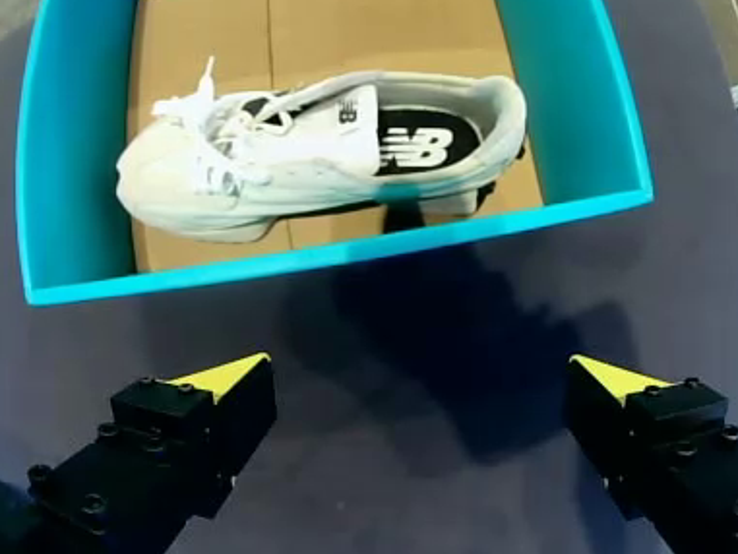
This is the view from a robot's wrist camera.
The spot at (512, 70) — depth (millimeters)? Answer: 307 mm
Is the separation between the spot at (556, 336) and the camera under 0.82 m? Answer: yes
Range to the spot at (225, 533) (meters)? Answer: 0.343 m
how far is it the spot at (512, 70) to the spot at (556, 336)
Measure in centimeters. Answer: 23.9 cm
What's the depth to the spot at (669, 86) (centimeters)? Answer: 31.4 cm
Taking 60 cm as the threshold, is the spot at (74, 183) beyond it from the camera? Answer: no
